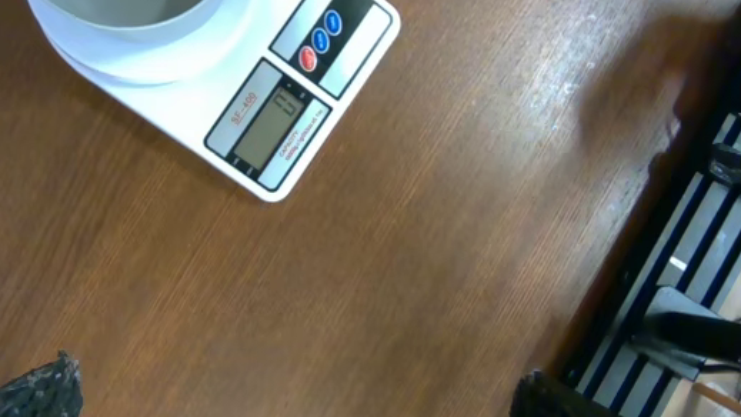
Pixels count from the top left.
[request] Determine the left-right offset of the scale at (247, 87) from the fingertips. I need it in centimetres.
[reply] 3 centimetres to the left.
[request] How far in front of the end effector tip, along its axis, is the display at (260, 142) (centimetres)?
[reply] 22 centimetres.
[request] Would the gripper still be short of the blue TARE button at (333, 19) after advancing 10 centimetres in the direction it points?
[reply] Yep.
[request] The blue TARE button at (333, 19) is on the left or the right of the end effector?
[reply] Right.
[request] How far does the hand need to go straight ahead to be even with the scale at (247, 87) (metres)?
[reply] 0.23 metres.
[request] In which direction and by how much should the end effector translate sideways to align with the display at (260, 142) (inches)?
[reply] 1 inch to the left.
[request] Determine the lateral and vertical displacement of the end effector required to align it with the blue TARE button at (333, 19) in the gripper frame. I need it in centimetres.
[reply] Move 2 centimetres to the right and 6 centimetres up.
